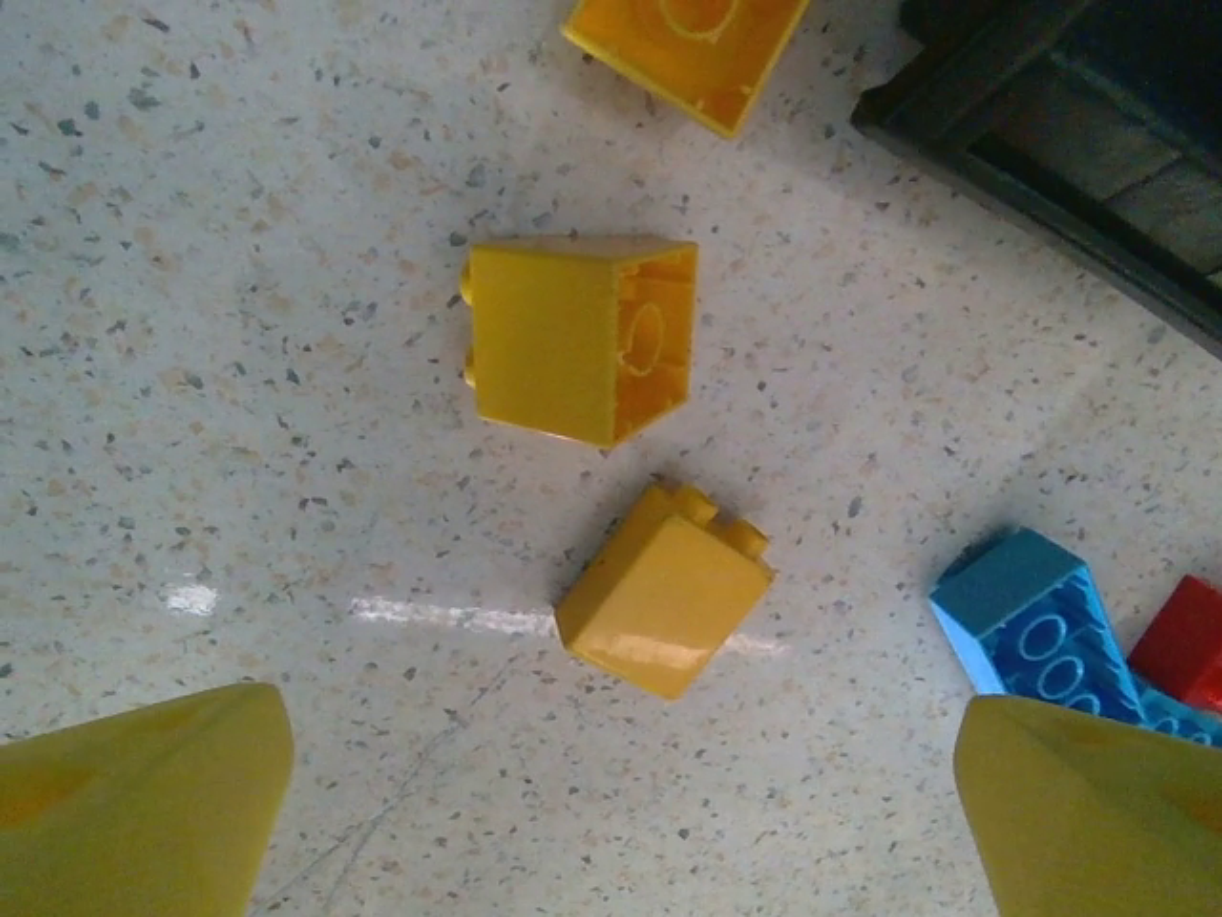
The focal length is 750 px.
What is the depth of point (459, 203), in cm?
13.5
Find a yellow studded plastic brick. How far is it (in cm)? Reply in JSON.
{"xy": [707, 56], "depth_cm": 11.5}
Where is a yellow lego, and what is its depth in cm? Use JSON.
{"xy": [680, 574], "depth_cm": 15.6}
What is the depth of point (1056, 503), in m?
0.19
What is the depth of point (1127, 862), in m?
0.06
